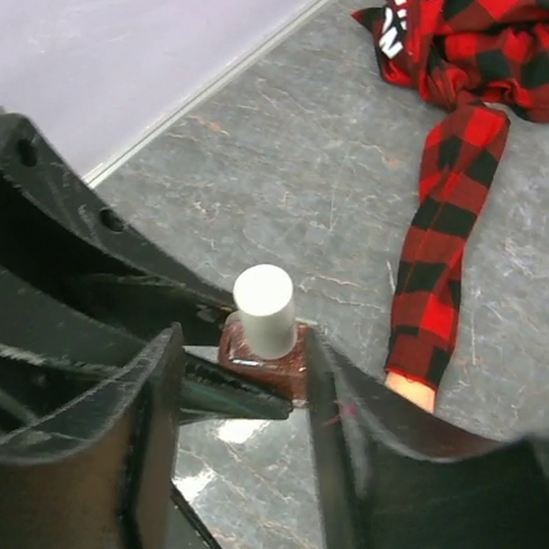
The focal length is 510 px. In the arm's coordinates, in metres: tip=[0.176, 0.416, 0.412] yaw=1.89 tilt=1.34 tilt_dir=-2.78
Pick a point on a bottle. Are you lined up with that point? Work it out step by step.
Bottle: at (262, 338)
Going straight down, the gripper lands at: (243, 339)
Gap right in the picture ~ 0.006 m
Gap up in the picture ~ -0.001 m
Picture right, in the arm's axes = (cos(yaw), sin(yaw)) = (cos(1.89), sin(1.89)) = (-0.314, 0.949)
Picture up, in the arm's axes = (-sin(yaw), cos(yaw)) = (-0.949, -0.314)
Move = gap right * picture right + gap up * picture up = 0.006 * (-0.314, 0.949) + (-0.001) * (-0.949, -0.314) = (-0.001, 0.006) m
Goal = tip + move = (0.176, 0.416) + (-0.001, 0.006) = (0.175, 0.422) m
Length of the move = sqrt((-0.001)**2 + 0.006**2) = 0.006 m
Lined up (within 0.02 m)? 0.006 < 0.02, so yes
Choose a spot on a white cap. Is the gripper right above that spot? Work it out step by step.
White cap: at (262, 290)
Going straight down, the gripper lands at: (243, 339)
Gap right in the picture ~ 0.008 m
Gap up in the picture ~ 0.008 m
Picture right, in the arm's axes = (cos(yaw), sin(yaw)) = (cos(1.89), sin(1.89)) = (-0.314, 0.949)
Picture up, in the arm's axes = (-sin(yaw), cos(yaw)) = (-0.949, -0.314)
Move = gap right * picture right + gap up * picture up = 0.008 * (-0.314, 0.949) + 0.008 * (-0.949, -0.314) = (-0.010, 0.005) m
Goal = tip + move = (0.176, 0.416) + (-0.010, 0.005) = (0.166, 0.421) m
Length of the move = sqrt((-0.010)**2 + 0.005**2) = 0.011 m
Lined up (within 0.02 m)? 0.011 < 0.02, so yes
